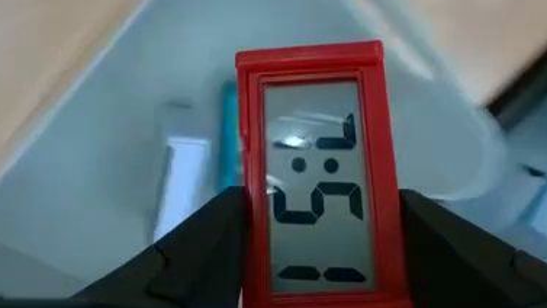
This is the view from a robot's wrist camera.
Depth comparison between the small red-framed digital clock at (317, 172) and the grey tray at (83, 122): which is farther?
The grey tray, it's more distant.
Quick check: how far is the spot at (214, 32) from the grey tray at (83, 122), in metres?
Looks like 0.071 m.
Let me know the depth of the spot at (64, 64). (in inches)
About 7.7 in from the camera.
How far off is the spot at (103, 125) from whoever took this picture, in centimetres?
It's 21.2 cm away.
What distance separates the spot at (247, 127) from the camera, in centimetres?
The depth is 10.7 cm.
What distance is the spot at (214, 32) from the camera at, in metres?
About 0.209 m from the camera.
